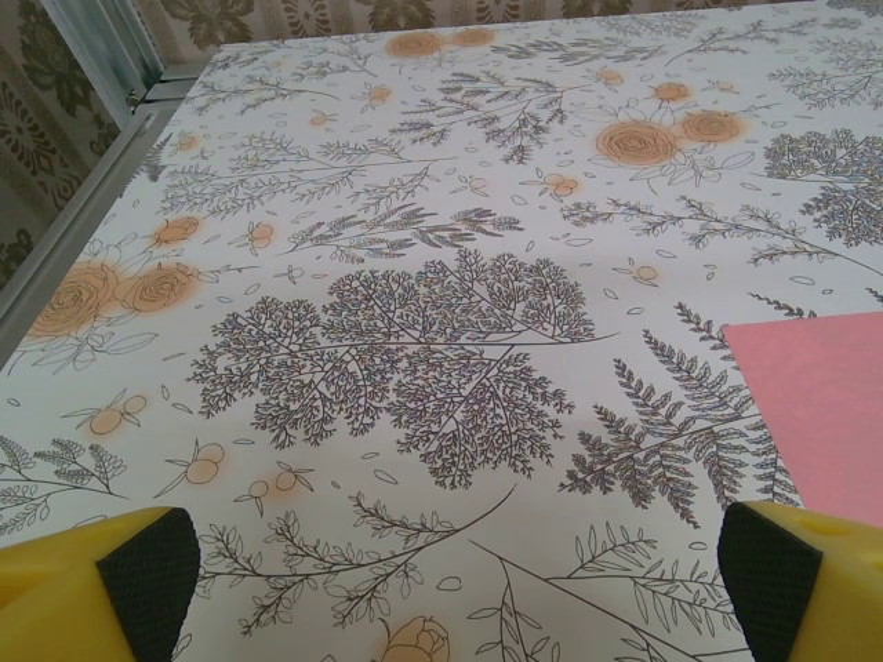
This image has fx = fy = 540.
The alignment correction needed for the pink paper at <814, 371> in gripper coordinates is 12.5 cm right and 2.1 cm down.
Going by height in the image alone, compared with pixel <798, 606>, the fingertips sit higher.
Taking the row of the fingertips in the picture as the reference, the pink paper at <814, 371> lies above it.
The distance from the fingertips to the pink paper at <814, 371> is 15.6 cm.
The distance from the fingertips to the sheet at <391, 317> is 13.2 cm.
